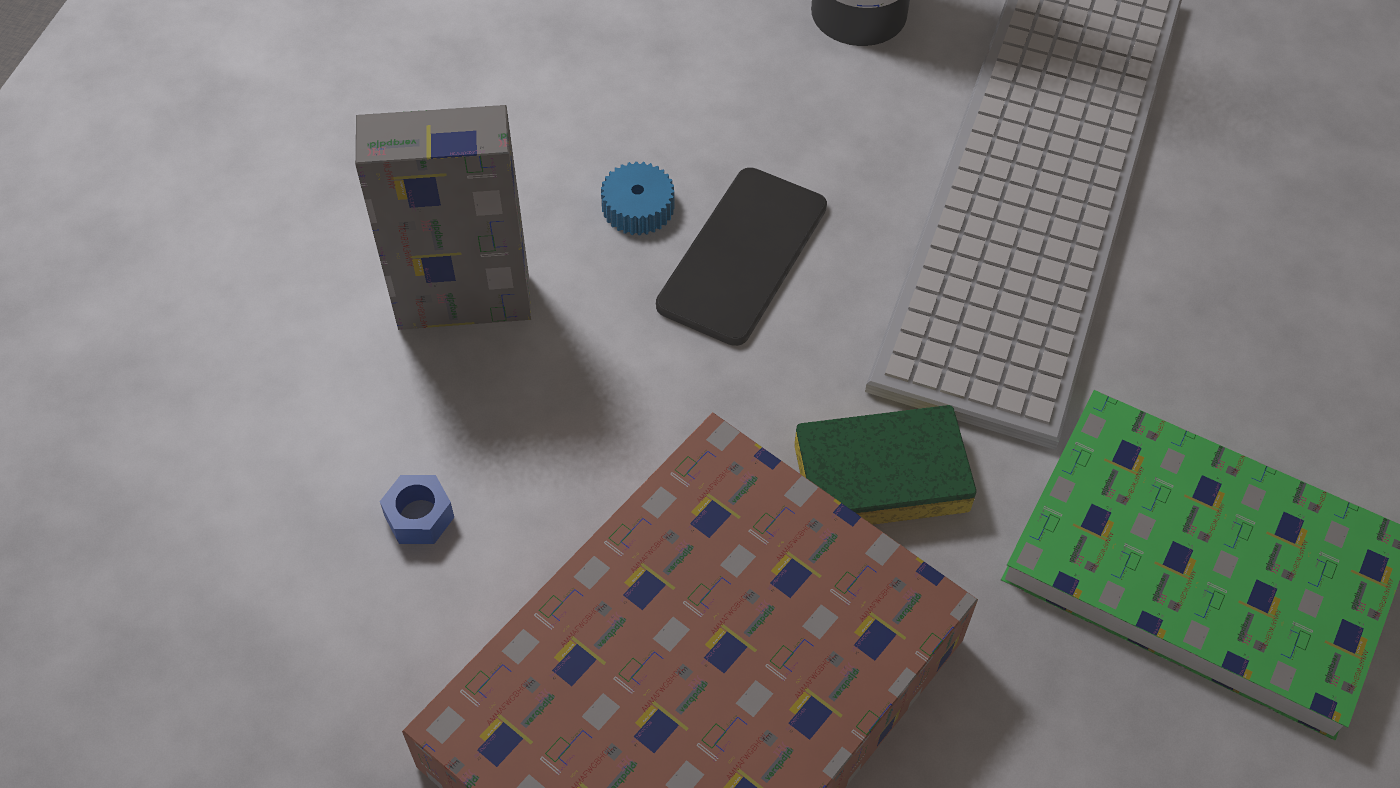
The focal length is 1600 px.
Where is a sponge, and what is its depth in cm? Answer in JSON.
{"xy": [890, 463], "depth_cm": 101.0}
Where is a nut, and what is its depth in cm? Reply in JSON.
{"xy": [412, 493], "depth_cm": 101.2}
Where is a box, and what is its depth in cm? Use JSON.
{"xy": [702, 642], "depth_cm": 90.5}
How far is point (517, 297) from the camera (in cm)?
107.3
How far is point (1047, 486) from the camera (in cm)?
100.6
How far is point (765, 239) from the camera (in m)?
1.13
